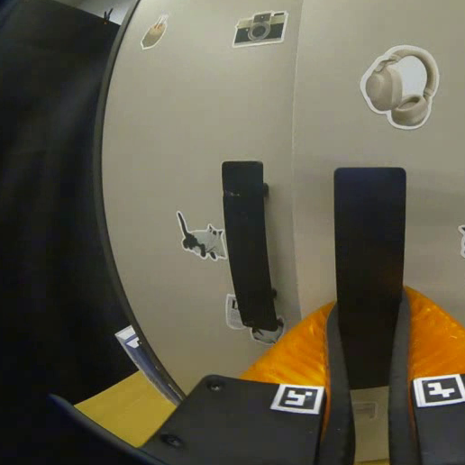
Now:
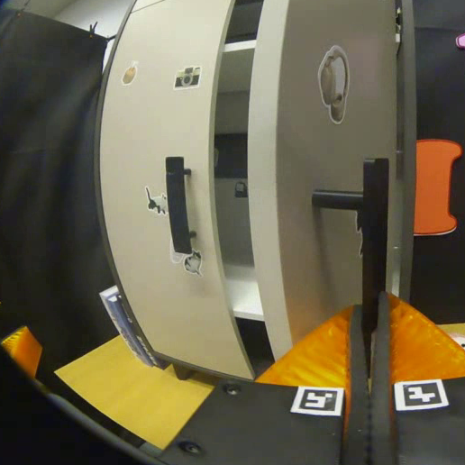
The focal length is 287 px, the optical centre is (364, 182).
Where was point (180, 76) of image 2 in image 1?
[246, 26]
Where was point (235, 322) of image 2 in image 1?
hidden
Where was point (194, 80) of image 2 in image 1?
[273, 31]
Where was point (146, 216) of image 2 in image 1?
[181, 252]
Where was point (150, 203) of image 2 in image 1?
[188, 232]
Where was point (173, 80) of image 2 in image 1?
[232, 34]
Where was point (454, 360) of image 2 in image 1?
on the gripper
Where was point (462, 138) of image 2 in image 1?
out of view
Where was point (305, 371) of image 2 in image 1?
on the gripper
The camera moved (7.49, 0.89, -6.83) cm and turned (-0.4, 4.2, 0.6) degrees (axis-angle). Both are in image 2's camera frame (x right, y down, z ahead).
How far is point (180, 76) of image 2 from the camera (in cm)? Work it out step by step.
Match in image 1: (246, 26)
Lens distortion: too large to triangulate
Estimated depth ≈ 16.9 cm
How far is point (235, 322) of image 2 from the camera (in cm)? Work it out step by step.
Match in image 1: hidden, so can't triangulate
Estimated depth ≈ 19.6 cm
